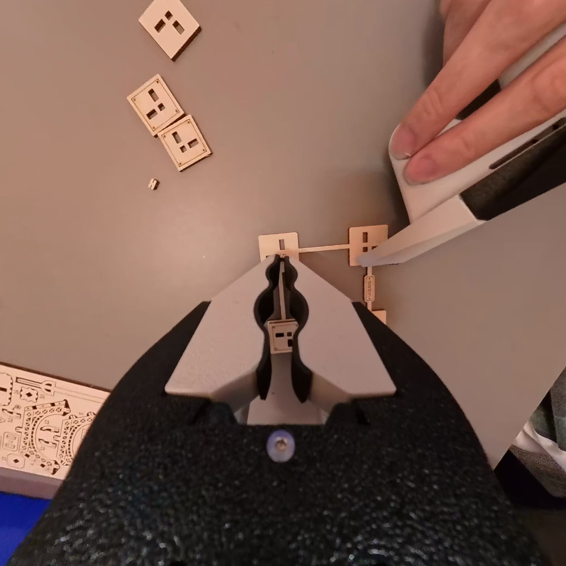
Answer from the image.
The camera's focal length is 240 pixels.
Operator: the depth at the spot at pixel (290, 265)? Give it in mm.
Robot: 124
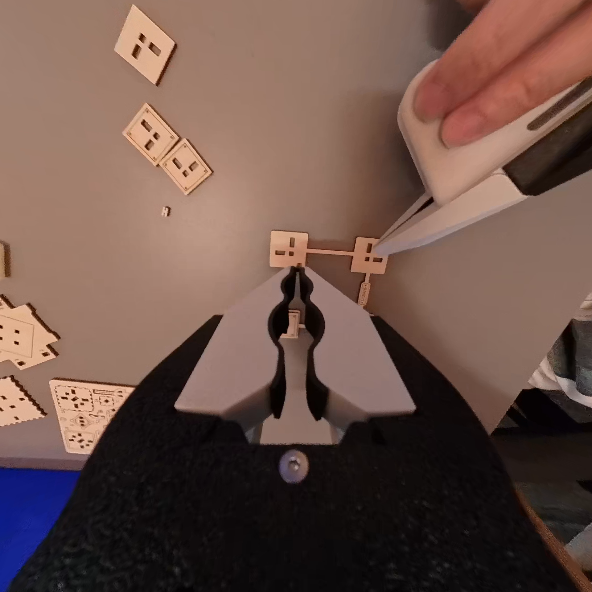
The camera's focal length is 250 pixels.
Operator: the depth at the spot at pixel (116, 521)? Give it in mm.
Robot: 43
